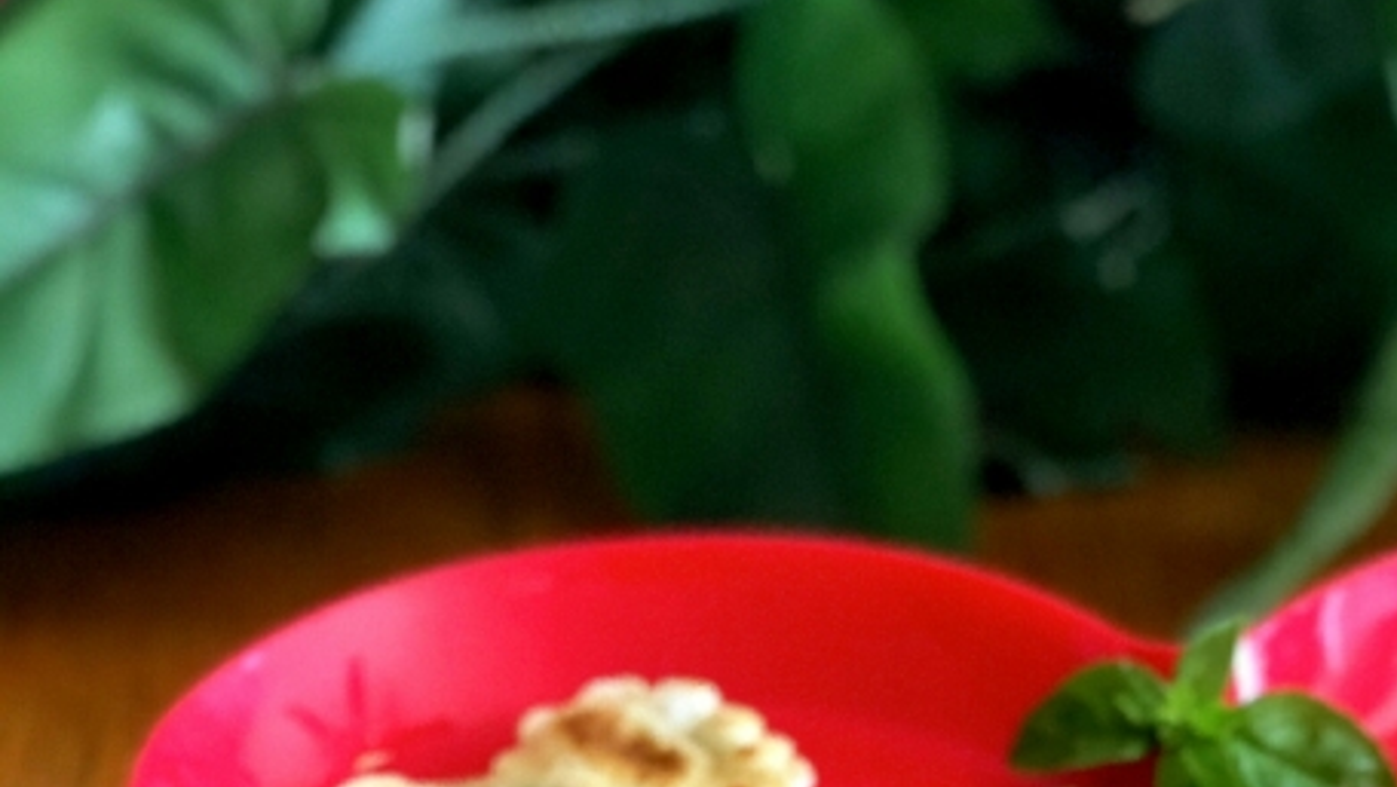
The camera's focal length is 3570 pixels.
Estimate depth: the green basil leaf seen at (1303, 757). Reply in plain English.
It's about 47.5 cm away.
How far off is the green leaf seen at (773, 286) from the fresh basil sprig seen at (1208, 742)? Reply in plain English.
That's roughly 16.4 cm.
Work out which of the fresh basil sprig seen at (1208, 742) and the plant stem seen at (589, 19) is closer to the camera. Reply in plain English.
It's the fresh basil sprig.
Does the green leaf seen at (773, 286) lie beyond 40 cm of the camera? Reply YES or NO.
YES.
